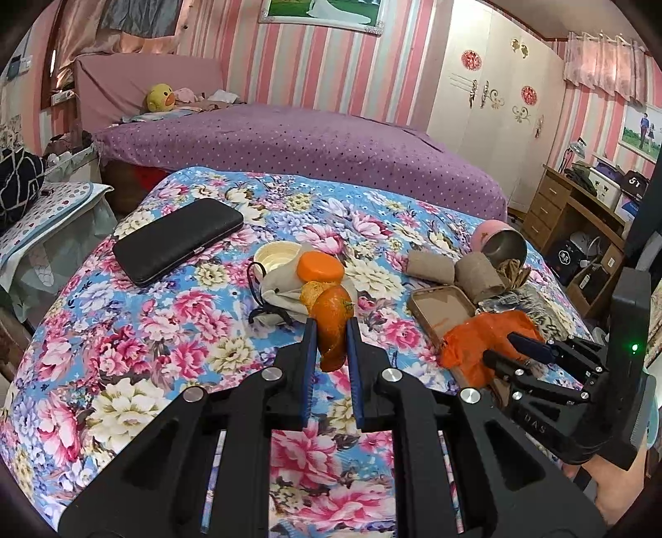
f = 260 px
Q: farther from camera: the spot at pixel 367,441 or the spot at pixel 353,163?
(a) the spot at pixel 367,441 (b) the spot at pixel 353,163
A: b
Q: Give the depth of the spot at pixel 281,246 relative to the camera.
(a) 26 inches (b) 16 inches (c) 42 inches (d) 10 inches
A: d
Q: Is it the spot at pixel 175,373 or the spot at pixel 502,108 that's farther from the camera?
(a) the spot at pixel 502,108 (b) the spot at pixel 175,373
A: a
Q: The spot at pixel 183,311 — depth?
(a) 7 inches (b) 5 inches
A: a
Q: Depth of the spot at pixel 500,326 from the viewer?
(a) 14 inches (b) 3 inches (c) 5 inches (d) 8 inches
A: d
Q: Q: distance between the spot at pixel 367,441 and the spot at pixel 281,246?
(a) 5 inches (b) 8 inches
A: b
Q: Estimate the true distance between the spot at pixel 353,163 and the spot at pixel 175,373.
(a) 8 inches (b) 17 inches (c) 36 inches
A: c
